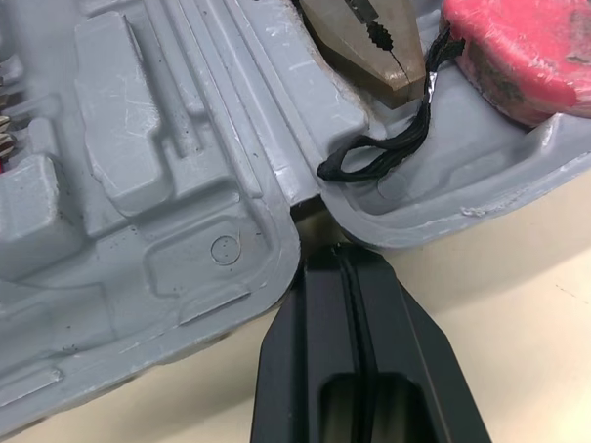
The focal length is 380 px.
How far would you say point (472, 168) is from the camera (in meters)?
0.100

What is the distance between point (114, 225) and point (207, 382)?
5.3 centimetres

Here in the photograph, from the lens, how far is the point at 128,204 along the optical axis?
3.94 inches

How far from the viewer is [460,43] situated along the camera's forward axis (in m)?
0.101

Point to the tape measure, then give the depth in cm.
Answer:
[532,43], 8.7 cm

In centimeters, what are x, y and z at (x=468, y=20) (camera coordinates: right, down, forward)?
(4.4, -5.1, 9.6)

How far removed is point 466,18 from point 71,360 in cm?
12.3

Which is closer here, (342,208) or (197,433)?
(342,208)

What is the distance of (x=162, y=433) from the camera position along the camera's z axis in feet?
0.360

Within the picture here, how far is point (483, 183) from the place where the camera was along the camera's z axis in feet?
0.269

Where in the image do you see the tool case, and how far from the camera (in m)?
[132,172], 0.100 m

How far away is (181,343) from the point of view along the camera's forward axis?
0.253ft

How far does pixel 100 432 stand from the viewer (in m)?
0.110

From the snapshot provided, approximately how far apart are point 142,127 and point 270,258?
2.07 inches

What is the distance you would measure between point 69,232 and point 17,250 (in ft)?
0.045

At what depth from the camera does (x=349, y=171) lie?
0.294ft

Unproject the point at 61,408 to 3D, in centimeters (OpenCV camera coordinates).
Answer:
(-4.8, 3.9, 7.8)
